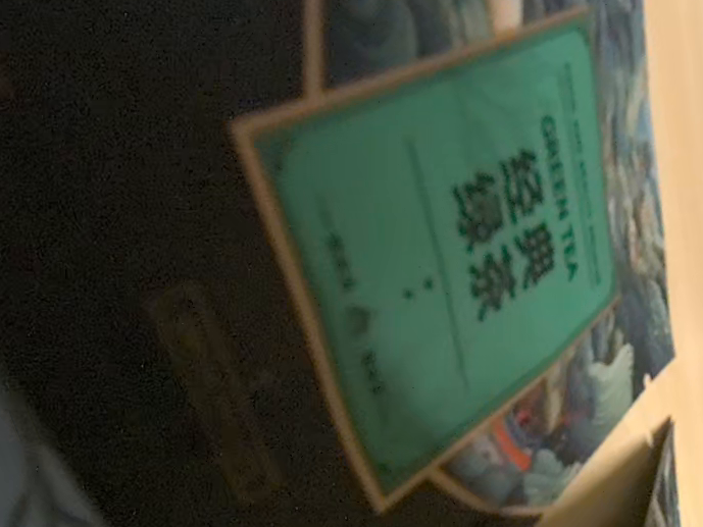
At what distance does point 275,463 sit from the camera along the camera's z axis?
6.8 centimetres

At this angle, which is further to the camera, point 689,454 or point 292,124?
point 689,454

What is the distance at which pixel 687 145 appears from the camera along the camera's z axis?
0.12 metres

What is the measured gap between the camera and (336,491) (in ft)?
0.24

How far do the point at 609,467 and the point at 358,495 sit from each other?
0.181 ft

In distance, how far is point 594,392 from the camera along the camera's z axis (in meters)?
0.10

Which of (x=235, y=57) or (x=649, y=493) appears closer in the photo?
(x=235, y=57)

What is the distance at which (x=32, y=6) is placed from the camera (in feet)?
0.18

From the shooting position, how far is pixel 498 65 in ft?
0.26

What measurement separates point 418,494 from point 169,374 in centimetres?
3.1

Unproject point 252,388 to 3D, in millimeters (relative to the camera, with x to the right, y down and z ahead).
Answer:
(-8, 11, 66)

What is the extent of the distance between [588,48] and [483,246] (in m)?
0.03

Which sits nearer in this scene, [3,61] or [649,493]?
[3,61]

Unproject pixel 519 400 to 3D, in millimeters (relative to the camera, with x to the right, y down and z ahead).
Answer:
(21, 16, 87)

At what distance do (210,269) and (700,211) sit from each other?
0.10 m

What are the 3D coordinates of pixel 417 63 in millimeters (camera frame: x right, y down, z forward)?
(7, -18, 73)

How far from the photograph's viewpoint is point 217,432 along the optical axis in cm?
6.5

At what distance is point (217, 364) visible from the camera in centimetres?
6.4

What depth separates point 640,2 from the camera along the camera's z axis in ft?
0.33

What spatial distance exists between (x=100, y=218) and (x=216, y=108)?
1.2 centimetres
